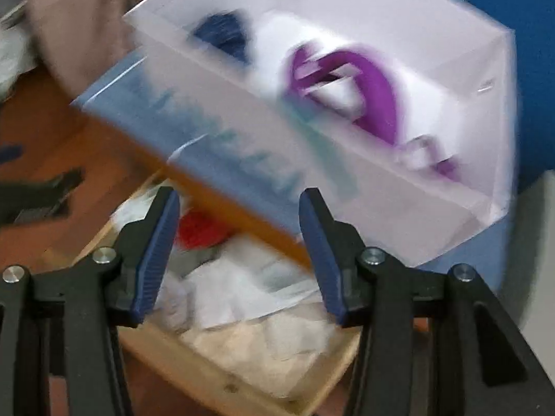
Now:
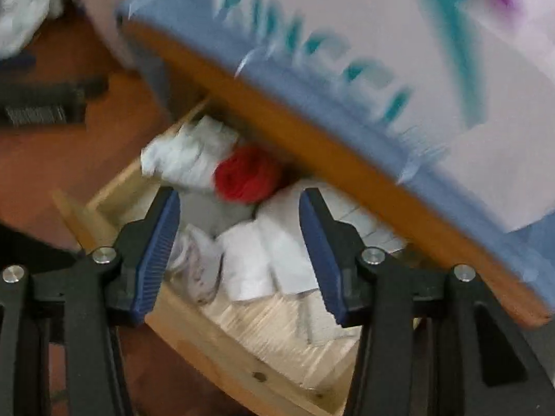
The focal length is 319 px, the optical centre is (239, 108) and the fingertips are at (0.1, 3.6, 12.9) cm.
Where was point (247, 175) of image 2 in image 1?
[204, 225]
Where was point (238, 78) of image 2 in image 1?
[170, 166]
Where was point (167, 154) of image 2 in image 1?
[136, 212]
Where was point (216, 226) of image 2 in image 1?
[184, 268]
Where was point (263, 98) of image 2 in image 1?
[193, 181]
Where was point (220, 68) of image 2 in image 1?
[157, 156]
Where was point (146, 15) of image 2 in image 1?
[96, 108]
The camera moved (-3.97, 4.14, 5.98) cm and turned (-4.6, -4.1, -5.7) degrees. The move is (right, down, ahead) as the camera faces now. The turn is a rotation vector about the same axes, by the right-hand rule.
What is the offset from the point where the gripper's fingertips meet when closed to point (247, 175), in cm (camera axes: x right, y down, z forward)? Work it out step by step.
Same point in image 1: (204, 225)
Lens distortion: too large to triangulate
Estimated depth ≈ 30.6 cm
Right of the camera ≈ 0.8 cm
Down from the camera ≈ 6.6 cm
Offset = (right, down, depth) - fingertips = (0.8, 6.6, 30.6) - (0.1, 3.6, 12.9) = (0.7, 3.0, 17.7) cm
Is that point where the fingertips would close? no
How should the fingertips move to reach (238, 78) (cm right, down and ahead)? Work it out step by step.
Same point in image 1: (170, 166)
Lens distortion: small
Corrected for the turn = (170, 166) rotated by (4.6, 4.1, 5.7) degrees = (190, 133)
Disparity in y = 133 - 78 = 55 px
Pixels from centre = 133 - 108 = 25 px
Depth = (focal length × move down - pixels from centre × move ahead) / disparity = (319 × 4.14 - 25 × 5.98) / 55 = (1320.66 - 149.5) / 55 = 1171.16 / 55 = 21.3 cm
Right of the camera = (x - centre x) × depth / focal length = (238 - 239) × 21.3 / 319 = -0.1 cm
Down from the camera = (y - centre y) × depth / focal length = (78 - 108) × 21.3 / 319 = -2.0 cm
Offset = (right, down, depth) - fingertips = (-0.1, -2.0, 21.3) - (0.1, 3.6, 12.9) = (-0.2, -5.6, 8.4) cm
Is that point where the fingertips would close? no
